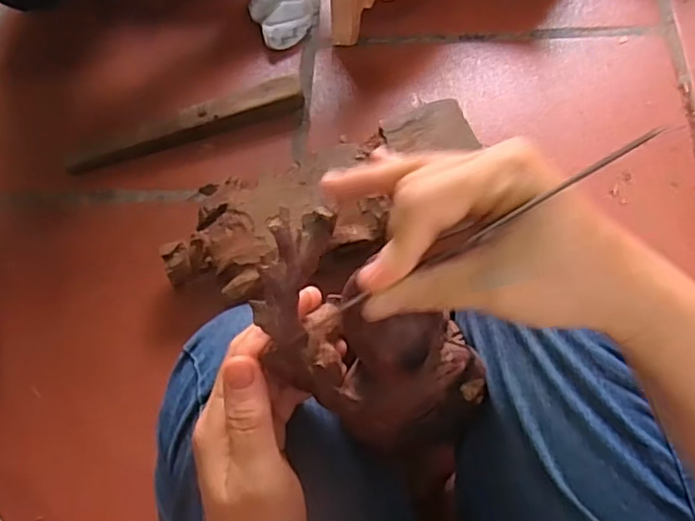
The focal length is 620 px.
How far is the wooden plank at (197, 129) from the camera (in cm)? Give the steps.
Edges: (67, 164), (303, 88)
True size ≈ 33.7 cm
Size in the image = √((303 − 67)² + (164 − 88)²) = 248 px
Distance from the camera = focal length × true size ÷ size in the image = 620 × 33.7 ÷ 248 = 84.2 cm
